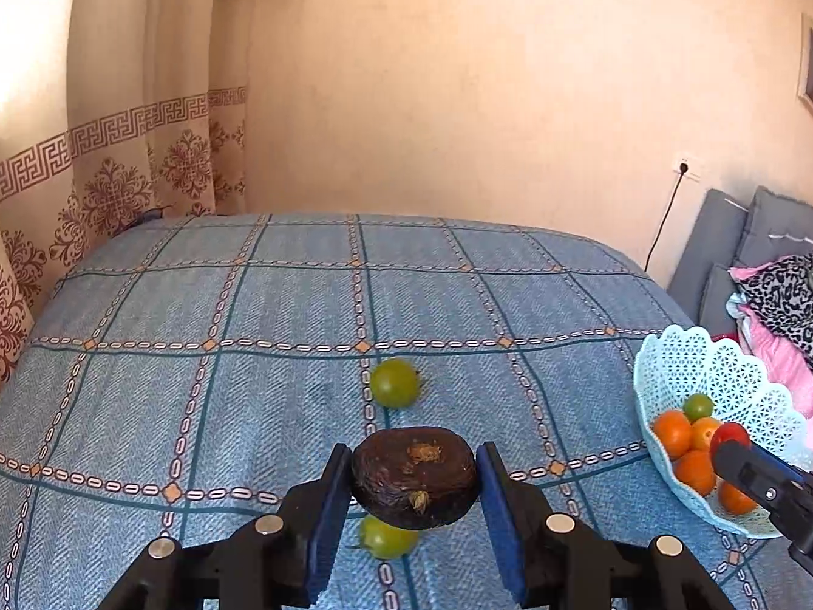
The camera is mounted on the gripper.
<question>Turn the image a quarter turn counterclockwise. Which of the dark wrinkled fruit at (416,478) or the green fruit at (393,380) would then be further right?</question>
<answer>The dark wrinkled fruit</answer>
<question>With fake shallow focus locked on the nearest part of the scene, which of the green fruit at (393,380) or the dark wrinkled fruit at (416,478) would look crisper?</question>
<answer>The dark wrinkled fruit</answer>
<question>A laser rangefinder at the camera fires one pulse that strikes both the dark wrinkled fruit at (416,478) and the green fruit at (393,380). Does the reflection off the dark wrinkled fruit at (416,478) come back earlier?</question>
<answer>Yes</answer>
